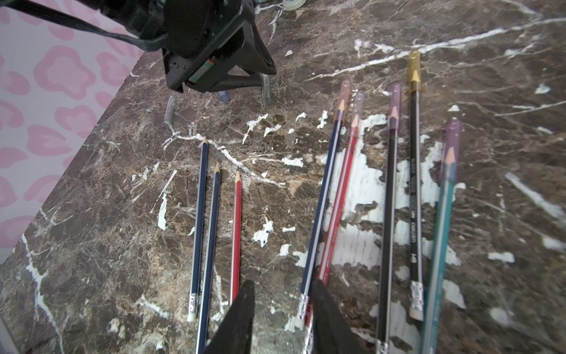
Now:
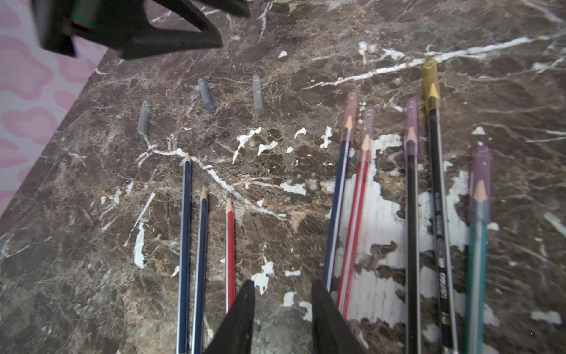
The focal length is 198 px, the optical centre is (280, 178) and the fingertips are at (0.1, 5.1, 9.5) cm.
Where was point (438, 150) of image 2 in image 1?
[416, 124]
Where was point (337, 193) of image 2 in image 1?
[328, 164]
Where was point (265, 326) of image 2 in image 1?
[264, 272]
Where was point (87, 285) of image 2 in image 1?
[119, 244]
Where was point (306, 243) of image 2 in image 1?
[301, 205]
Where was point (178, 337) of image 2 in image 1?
[192, 282]
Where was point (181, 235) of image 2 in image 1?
[197, 202]
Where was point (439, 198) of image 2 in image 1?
[414, 163]
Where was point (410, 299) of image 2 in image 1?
[385, 245]
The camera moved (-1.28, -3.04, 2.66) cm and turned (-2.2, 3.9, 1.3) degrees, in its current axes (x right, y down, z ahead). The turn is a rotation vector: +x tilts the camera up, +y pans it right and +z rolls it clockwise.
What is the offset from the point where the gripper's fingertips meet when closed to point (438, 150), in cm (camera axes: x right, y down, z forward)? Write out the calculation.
Same point in image 1: (416, 124)
Lens distortion: small
Without the rotation = (416, 124) rotated by (2.2, -3.9, -1.3) degrees = (397, 115)
Disparity in x = 397 - 438 = -41 px
Pixels from centre = 397 - 280 = 117 px
Depth = (focal length · move right - pixels from centre · move ahead) / disparity = (198 · (-1.28) - 117 · 2.66) / (-41) = (-253.44 - 311.22) / (-41) = -564.66 / (-41) = 13.8 cm
Right of the camera ≈ 11.0 cm
Down from the camera ≈ -1.8 cm
Offset = (right, down, depth) - fingertips = (11.0, -1.8, 13.8) - (0.1, 5.1, 9.5) = (10.9, -6.9, 4.3) cm
Between the fingers? no
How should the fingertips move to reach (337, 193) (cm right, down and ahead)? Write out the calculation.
Same point in image 1: (328, 164)
Lens distortion: small
Without the rotation = (328, 164) rotated by (2.2, -3.9, -1.3) degrees = (314, 156)
Disparity in y = 156 - 193 = -37 px
Pixels from centre = 156 - 178 = -22 px
Depth = (focal length · move down - pixels from centre · move ahead) / disparity = (198 · (-3.04) - (-22) · 2.66) / (-37) = (-601.92 - (-58.52)) / (-37) = -543.4 / (-37) = 14.7 cm
Right of the camera = (x - centre x) · depth / focal length = (337 - 280) · 14.7 / 198 = 4.2 cm
Down from the camera = (y - centre y) · depth / focal length = (193 - 178) · 14.7 / 198 = 1.1 cm
Offset = (right, down, depth) - fingertips = (4.2, 1.1, 14.7) - (0.1, 5.1, 9.5) = (4.1, -4.0, 5.2) cm
Between the fingers? no
